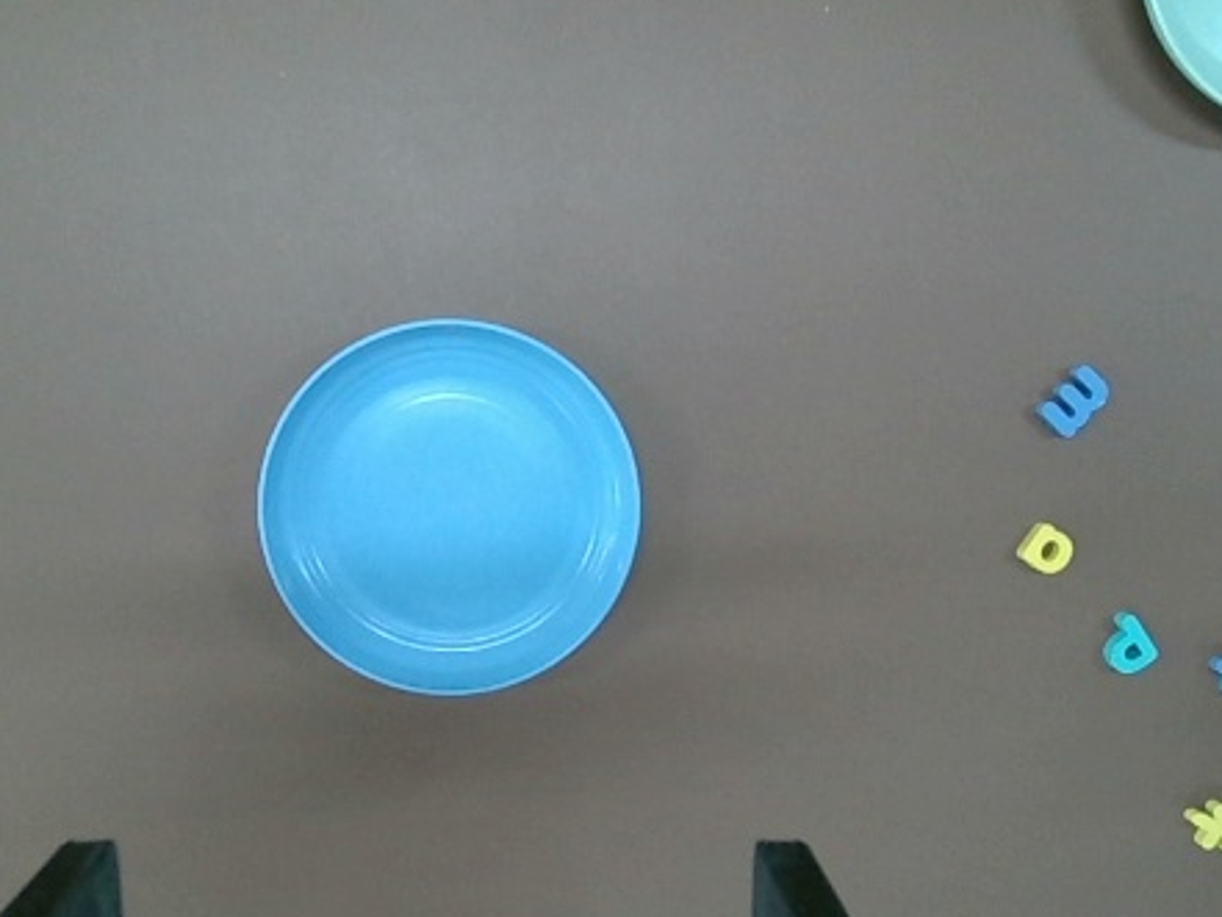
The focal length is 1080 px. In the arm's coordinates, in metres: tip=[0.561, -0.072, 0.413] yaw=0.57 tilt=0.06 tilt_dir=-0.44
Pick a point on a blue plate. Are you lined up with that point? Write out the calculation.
Blue plate: pixel (447, 486)
Going straight down, the gripper lands at: (464, 468)
Error right in the image ≈ -0.010 m
Error up in the image ≈ -0.009 m
Image right, in the arm's axes = (cos(yaw), sin(yaw)) = (cos(0.57), sin(0.57)) = (0.842, 0.540)
Image up, in the arm's axes = (-sin(yaw), cos(yaw)) = (-0.540, 0.842)
Move = error right × image right + error up × image up = -0.010 × (0.842, 0.540) + (-0.009) × (-0.540, 0.842) = (-0.004, -0.013) m
New position = tip + move = (0.561, -0.072) + (-0.004, -0.013) = (0.557, -0.085) m
Length of the move = √((-0.004)² + (-0.013)²) = 0.014 m
Lined up (within 0.02 m)? 0.014 < 0.02, so yes
